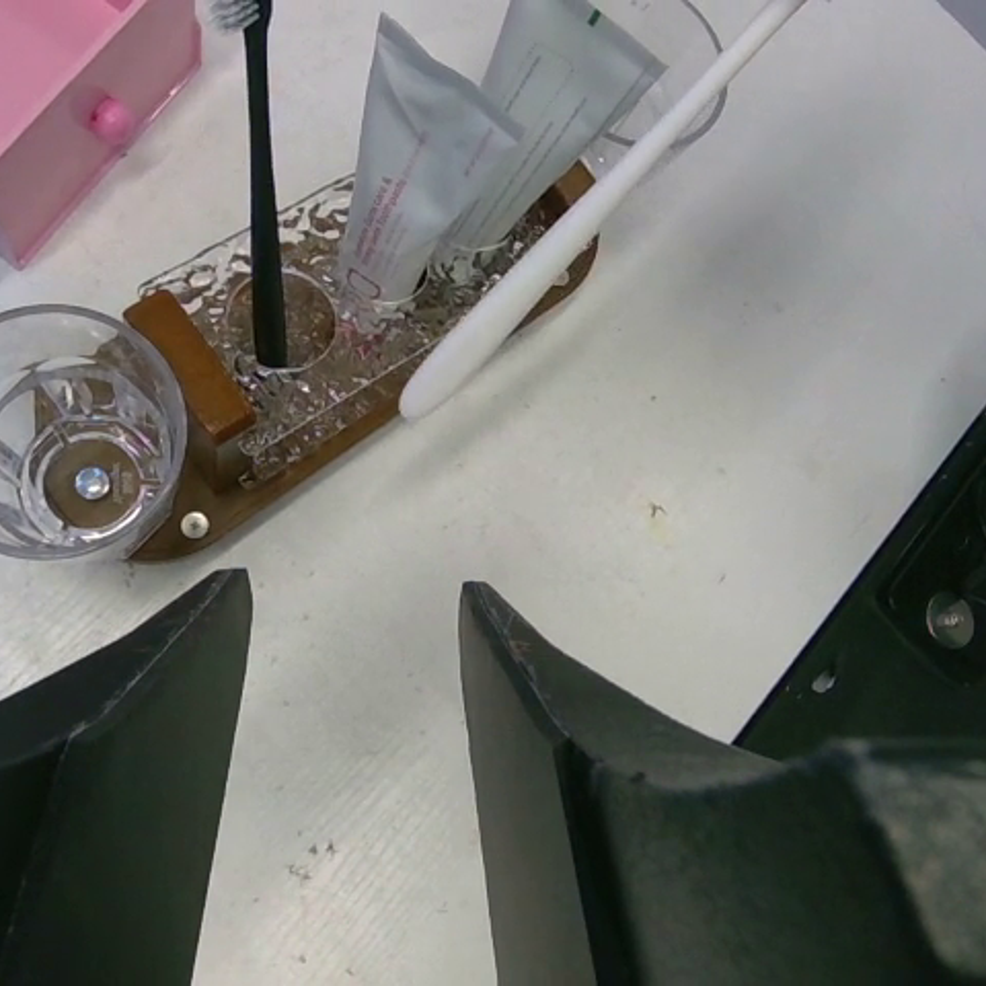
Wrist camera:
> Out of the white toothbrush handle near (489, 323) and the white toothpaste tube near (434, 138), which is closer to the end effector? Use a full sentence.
Between the white toothpaste tube near (434, 138) and the white toothbrush handle near (489, 323), the end-of-arm tool is nearest to the white toothbrush handle.
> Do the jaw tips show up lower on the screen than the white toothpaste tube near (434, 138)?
Yes.
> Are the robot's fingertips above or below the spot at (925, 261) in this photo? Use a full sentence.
In the photo, the robot's fingertips are below the spot at (925, 261).
